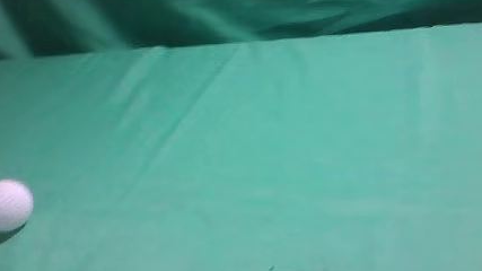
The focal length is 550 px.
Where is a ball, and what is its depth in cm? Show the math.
Position in the image: (6, 201)
Edge pixels: (6, 180), (6, 230)
Span in pixels = 230 - 180 = 50 px
Actual span: about 4.2 cm
Distance = focal length * actual span / span in pixels = 550 * 4.2 / 50 = 46.2 cm
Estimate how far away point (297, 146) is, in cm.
49.2
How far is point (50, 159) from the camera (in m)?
0.566
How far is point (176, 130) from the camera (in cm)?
56.4
